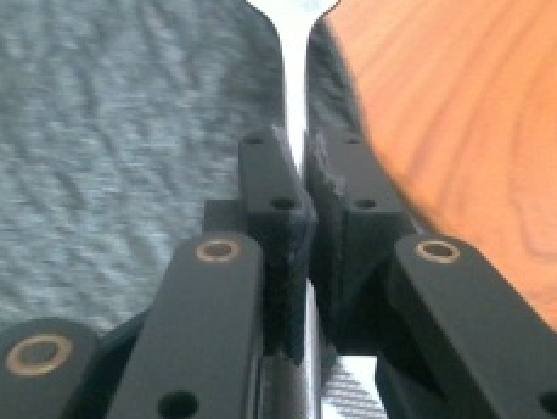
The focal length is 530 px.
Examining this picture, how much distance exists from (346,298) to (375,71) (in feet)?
0.340

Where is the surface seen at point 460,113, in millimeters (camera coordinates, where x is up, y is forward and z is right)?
(31, 174, 59)

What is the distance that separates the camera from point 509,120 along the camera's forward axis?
0.582 feet

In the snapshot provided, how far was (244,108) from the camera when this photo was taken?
5.85 inches

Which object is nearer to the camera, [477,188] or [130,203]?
[130,203]

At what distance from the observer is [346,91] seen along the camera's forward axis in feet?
0.475

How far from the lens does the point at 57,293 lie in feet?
0.443

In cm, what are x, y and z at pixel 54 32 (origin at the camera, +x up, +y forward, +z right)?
(4.9, 14.5, -6.2)

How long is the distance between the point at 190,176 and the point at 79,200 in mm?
31

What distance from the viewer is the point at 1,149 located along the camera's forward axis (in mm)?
139

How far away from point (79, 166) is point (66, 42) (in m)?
0.035

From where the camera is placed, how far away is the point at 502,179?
0.173 metres

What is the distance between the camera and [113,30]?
0.148m

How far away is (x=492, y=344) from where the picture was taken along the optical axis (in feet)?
0.201

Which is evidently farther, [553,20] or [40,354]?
[553,20]

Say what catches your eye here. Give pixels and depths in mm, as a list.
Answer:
- silver fork (290,6): 115 mm

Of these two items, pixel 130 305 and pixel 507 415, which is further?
pixel 130 305

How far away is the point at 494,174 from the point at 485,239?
22 millimetres
